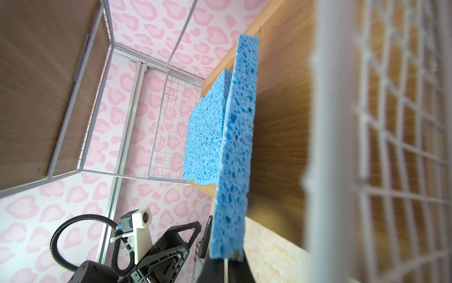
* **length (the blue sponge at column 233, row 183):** 11 cm
